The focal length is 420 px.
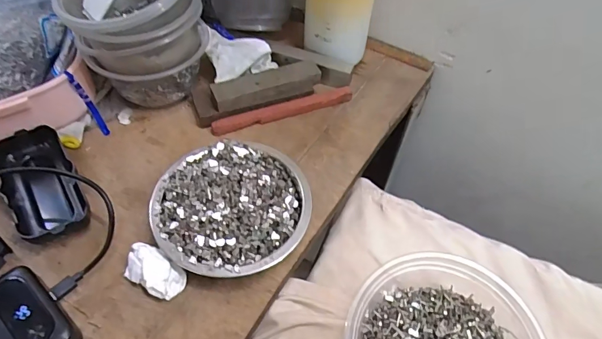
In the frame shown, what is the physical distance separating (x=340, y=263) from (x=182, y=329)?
14.2cm

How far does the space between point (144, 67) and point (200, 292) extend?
0.198 m

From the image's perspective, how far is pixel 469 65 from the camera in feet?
1.532

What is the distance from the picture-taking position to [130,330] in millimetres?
289

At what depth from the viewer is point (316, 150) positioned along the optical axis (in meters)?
0.396

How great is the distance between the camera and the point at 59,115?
37.4 centimetres

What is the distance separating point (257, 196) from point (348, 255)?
3.99 inches

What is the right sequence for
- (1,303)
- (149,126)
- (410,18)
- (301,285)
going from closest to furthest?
(1,303) → (301,285) → (149,126) → (410,18)

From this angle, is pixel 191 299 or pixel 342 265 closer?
pixel 191 299

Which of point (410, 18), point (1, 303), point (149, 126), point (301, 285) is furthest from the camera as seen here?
point (410, 18)

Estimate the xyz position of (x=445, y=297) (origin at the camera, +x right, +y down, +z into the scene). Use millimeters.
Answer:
(110, 97, 317)

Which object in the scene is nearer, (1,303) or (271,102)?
(1,303)

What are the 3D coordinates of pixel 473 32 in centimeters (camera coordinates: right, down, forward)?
(18.6, -14.9, 45.0)

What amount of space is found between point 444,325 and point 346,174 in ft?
0.489

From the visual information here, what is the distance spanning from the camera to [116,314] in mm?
295

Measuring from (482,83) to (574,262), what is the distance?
0.326 m

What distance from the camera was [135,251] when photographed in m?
0.304

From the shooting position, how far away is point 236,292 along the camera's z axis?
308 millimetres

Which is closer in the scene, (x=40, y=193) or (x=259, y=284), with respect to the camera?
(x=259, y=284)

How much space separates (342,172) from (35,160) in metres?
0.266

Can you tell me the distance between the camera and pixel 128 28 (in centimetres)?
32.3

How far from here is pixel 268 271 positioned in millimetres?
317

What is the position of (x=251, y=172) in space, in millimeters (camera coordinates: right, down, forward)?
(-41, 3, 343)
